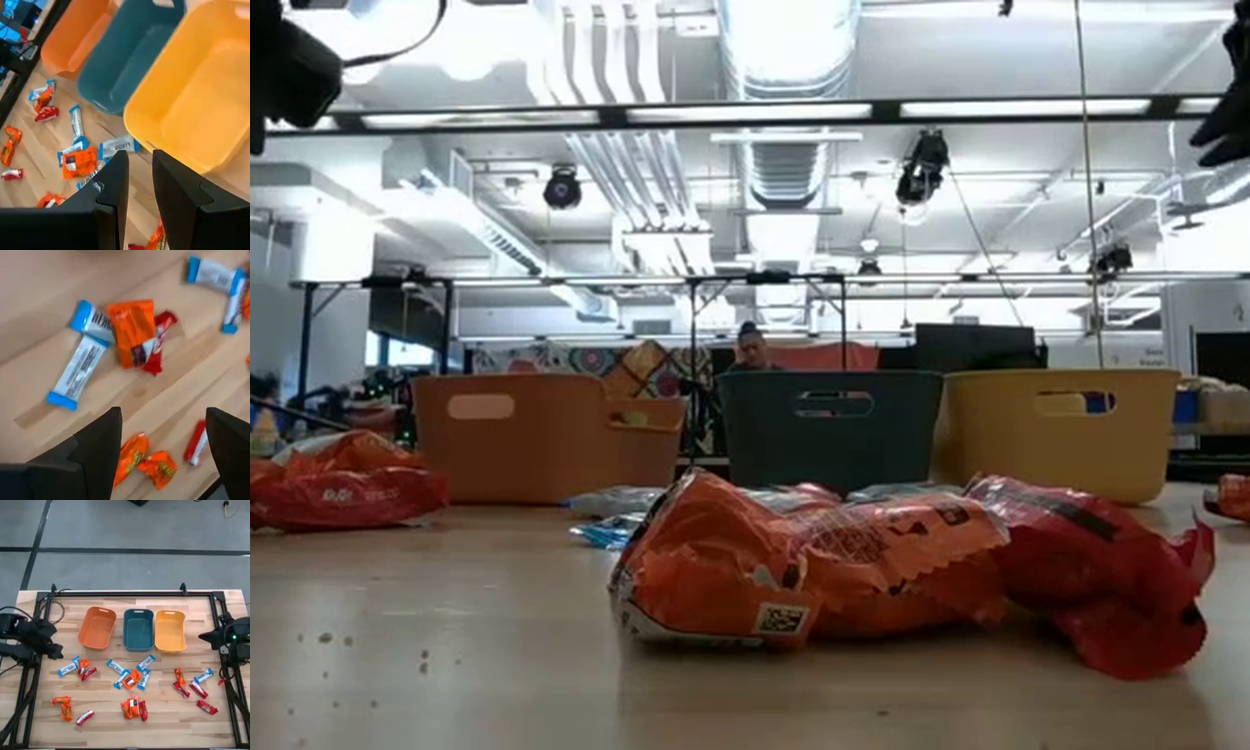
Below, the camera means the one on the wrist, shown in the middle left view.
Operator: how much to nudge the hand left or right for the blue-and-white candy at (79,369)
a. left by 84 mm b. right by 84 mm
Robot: a
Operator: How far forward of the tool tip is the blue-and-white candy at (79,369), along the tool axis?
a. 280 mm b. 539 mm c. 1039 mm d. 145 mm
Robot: d
